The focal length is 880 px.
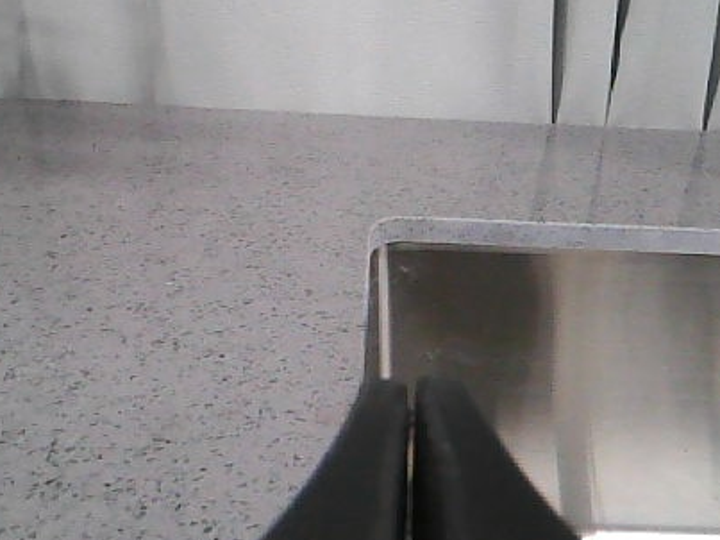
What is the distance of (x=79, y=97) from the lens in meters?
0.64

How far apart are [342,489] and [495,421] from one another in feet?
1.61

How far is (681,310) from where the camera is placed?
48.8 centimetres

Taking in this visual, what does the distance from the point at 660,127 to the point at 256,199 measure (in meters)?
0.31

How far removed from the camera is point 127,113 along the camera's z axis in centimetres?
62.2

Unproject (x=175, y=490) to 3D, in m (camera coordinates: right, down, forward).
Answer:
(-0.057, 0.069, 0.287)

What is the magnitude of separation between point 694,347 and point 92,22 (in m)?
0.45

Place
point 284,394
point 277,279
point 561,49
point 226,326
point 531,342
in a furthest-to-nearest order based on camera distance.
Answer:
1. point 561,49
2. point 531,342
3. point 277,279
4. point 226,326
5. point 284,394

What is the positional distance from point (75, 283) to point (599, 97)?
1.286 ft

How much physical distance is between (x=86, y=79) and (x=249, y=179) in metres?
0.19

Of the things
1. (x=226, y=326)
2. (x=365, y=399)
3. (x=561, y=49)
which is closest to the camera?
(x=365, y=399)

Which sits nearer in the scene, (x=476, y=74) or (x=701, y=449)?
(x=701, y=449)

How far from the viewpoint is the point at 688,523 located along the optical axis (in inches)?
21.43

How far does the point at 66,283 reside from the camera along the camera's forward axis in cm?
40.3

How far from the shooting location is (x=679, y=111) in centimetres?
62.2

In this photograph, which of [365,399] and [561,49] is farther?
[561,49]

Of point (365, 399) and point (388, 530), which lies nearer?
point (388, 530)

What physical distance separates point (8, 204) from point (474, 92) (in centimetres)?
31.8

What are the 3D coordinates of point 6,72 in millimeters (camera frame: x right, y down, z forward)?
(-248, -140, 635)

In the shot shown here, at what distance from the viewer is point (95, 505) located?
0.28 m

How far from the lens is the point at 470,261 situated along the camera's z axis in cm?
47.7

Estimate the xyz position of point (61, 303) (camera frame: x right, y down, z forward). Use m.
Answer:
(-0.126, 0.014, 0.388)

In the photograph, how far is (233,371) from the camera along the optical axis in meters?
0.34
